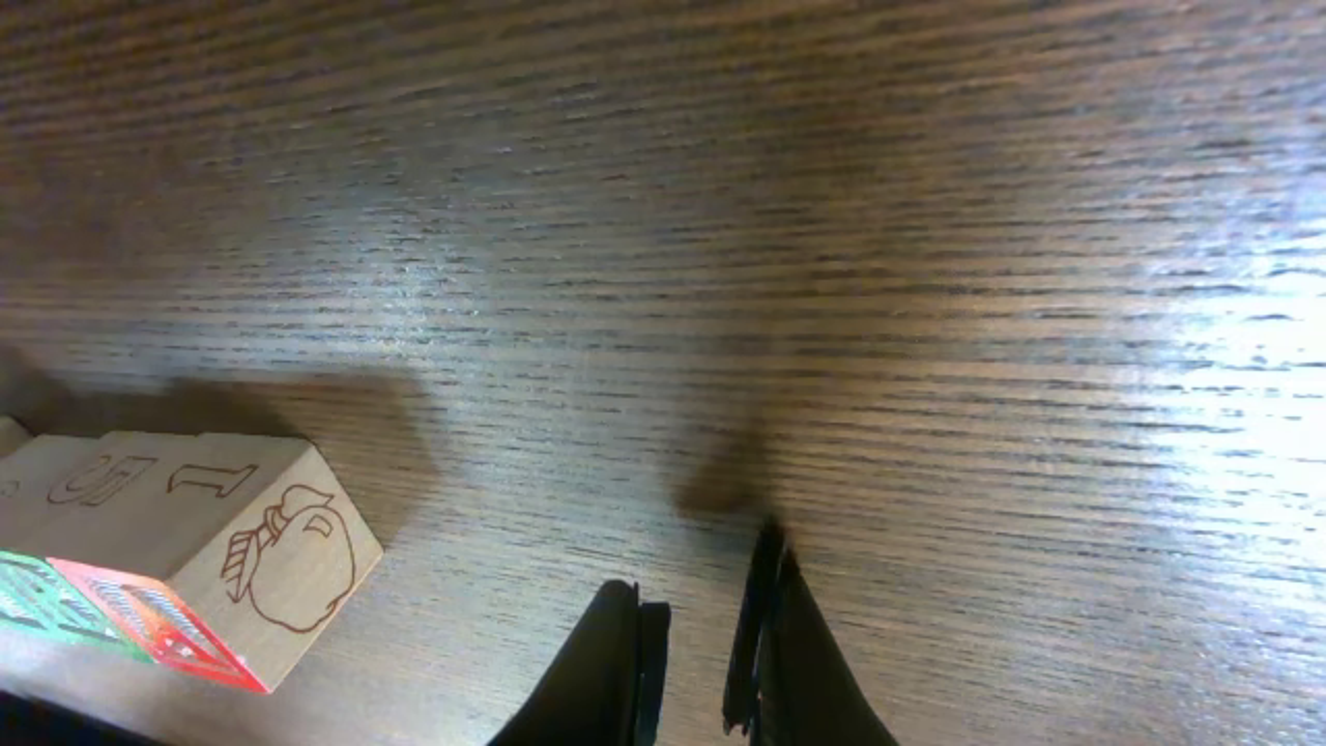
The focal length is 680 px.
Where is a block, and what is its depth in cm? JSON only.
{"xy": [210, 537], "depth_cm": 10.0}
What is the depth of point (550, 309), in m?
0.081
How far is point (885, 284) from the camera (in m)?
0.066
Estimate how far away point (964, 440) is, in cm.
7.3
